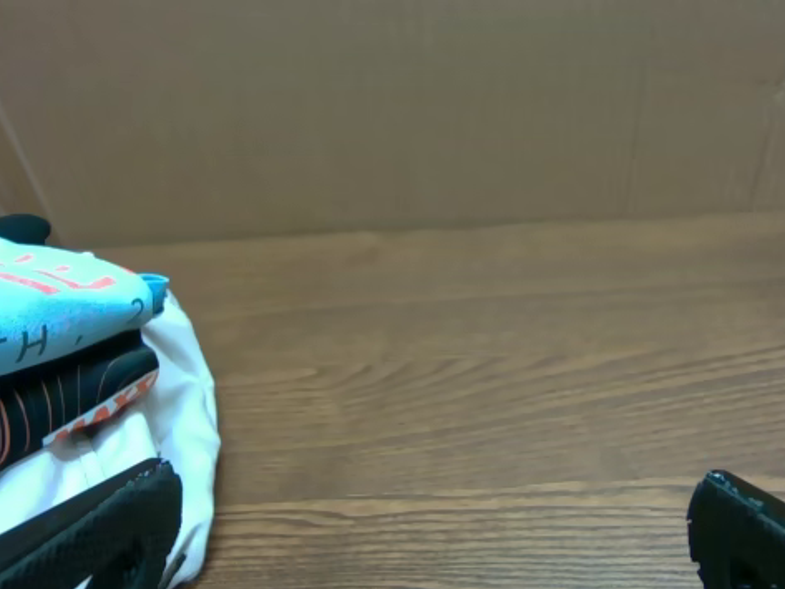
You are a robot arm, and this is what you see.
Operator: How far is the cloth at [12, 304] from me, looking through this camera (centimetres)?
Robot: 21.6 cm.
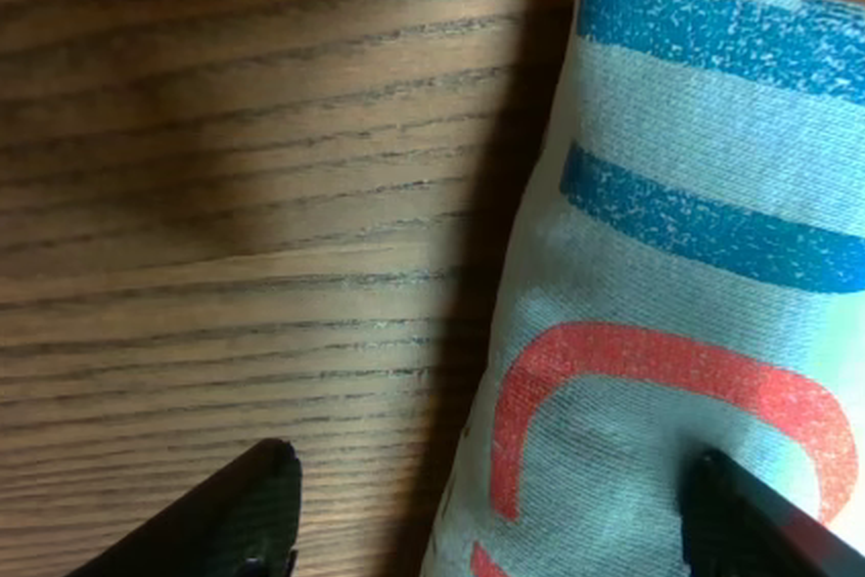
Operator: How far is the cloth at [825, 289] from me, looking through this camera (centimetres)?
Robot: 7.8 cm.
